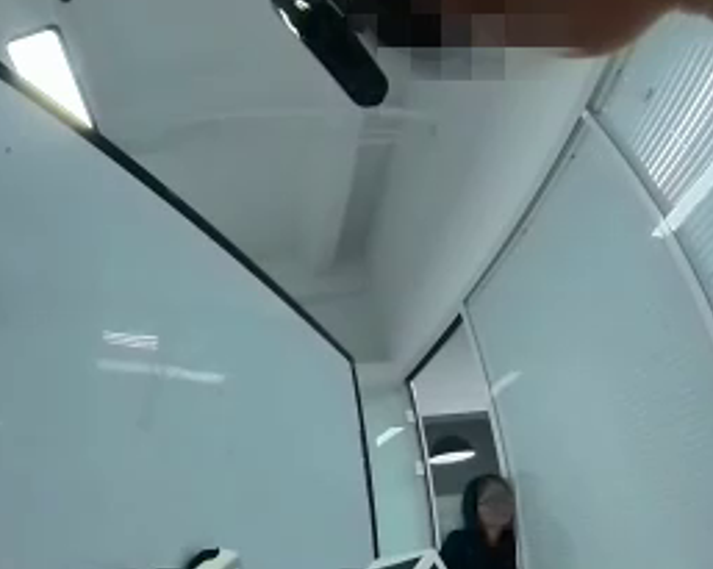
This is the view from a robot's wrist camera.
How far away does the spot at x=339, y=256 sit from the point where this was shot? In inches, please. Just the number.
137.7
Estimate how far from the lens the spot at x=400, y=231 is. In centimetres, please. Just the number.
290.6
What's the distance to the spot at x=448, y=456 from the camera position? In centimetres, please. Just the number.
273.0
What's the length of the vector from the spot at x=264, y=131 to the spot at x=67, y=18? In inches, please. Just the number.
46.7
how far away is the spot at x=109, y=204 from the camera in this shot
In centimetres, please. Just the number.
35.9
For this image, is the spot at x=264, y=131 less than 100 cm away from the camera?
no
